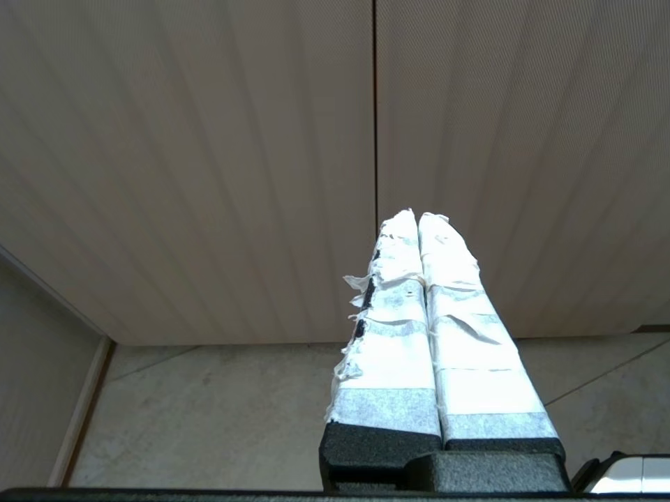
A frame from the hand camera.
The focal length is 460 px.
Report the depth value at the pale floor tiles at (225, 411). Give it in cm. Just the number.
76.2
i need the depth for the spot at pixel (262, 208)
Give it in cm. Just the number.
46.7
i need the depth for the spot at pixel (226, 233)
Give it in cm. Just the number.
50.7
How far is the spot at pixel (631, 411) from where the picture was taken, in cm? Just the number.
69.3
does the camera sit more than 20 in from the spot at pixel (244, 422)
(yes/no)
Yes
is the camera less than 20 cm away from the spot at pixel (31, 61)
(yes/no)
No
